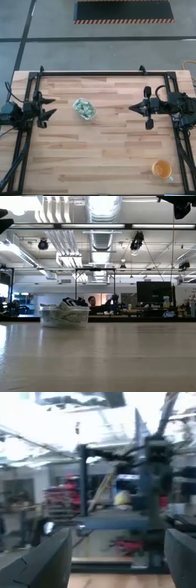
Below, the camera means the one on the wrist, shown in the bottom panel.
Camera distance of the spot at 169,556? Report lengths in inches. The depth is 3.9 inches.
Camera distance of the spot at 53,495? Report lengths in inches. The depth is 149.9 inches.
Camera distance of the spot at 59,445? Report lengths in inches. The depth is 173.4 inches.
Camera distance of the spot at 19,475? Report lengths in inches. The depth is 173.2 inches.
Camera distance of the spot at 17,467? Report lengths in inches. The depth is 173.4 inches.
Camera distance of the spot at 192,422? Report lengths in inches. The depth is 155.4 inches.
